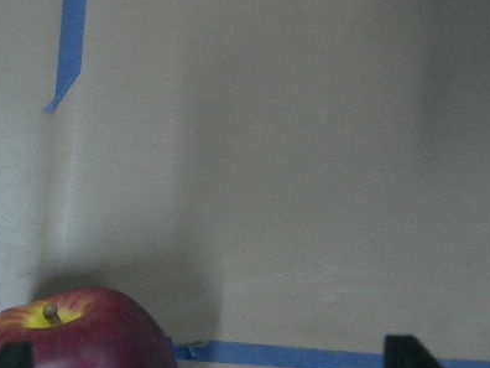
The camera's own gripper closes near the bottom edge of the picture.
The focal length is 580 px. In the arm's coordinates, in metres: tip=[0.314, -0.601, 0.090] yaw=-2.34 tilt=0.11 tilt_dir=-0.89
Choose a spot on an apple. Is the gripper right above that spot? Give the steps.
Apple: pixel (79, 367)
Spot straight below the gripper: (187, 276)
Gap right in the image ~ -0.040 m
Gap up in the image ~ -0.018 m
Image right, in the arm's axes = (cos(yaw), sin(yaw)) = (cos(-2.34), sin(-2.34)) = (-0.696, -0.718)
Image up, in the arm's axes = (-sin(yaw), cos(yaw)) = (0.718, -0.696)
Move = gap right * image right + gap up * image up = -0.040 * (-0.696, -0.718) + (-0.018) * (0.718, -0.696) = (0.015, 0.041) m
Goal = tip + move = (0.314, -0.601) + (0.015, 0.041) = (0.329, -0.560) m
Length of the move = sqrt(0.015**2 + 0.041**2) = 0.044 m
Lined up (within 0.02 m)? 0.044 >= 0.02, so no
